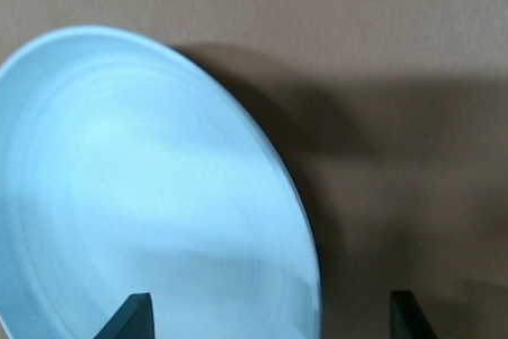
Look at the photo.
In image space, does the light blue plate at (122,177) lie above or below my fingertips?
above
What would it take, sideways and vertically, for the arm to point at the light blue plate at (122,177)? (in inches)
3.0 left; 1.5 up
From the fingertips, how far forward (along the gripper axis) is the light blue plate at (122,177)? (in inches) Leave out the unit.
2.0
